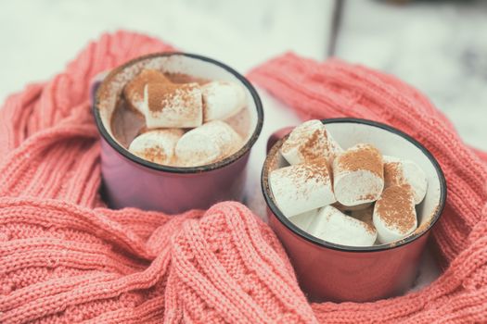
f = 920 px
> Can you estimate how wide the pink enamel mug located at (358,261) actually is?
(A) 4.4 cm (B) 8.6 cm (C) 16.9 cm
B
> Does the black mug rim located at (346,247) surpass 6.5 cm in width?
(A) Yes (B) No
A
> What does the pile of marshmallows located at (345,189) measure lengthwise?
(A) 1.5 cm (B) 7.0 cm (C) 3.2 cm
B
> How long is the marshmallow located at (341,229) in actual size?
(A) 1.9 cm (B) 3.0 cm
B
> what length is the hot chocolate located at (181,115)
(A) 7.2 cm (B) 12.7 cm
A
